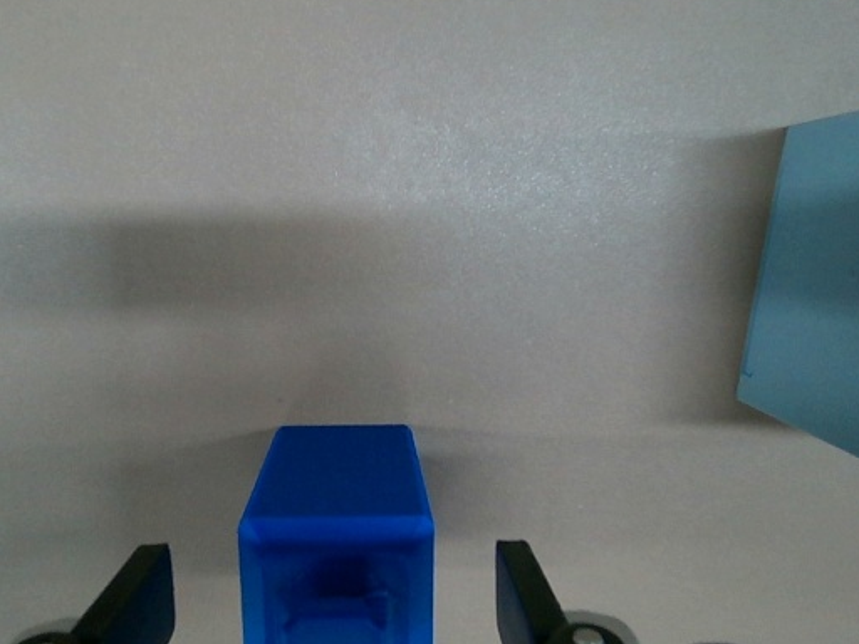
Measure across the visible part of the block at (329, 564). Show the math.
Physical size ~ 4.4 cm
Edge pixels: (240, 564), (432, 564)
Apparent size = 432 - 240 = 192 px
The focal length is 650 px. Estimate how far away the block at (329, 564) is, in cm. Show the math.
Depth = focal length * physical size / apparent size = 650 * 4.4 / 192 = 14.9 cm
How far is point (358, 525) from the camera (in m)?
0.149
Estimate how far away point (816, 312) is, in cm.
18.3
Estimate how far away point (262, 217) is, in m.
0.204
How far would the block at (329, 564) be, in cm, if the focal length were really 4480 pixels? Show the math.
Depth = focal length * physical size / apparent size = 4480 * 4.4 / 192 = 102.7 cm
